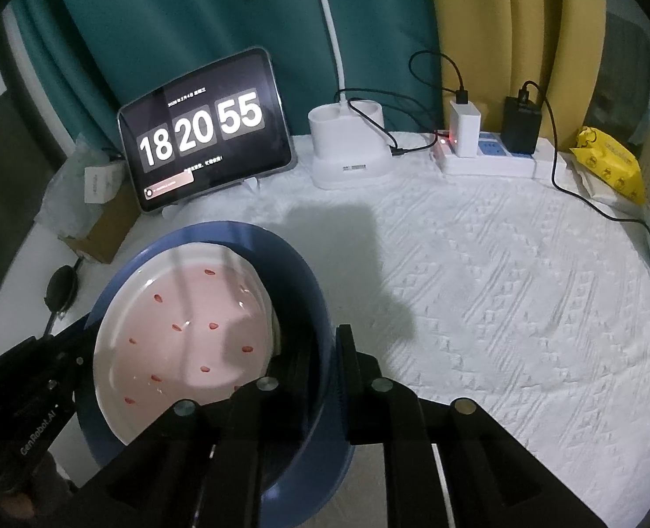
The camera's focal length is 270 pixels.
distance from camera to the plate seen at (186, 334)? 0.166 meters, roughly.
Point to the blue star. There isn't a blue star in this view.
Locate the white textured cloth with one point. (502, 290)
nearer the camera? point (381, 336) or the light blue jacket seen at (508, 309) I don't see the light blue jacket anywhere in the frame.
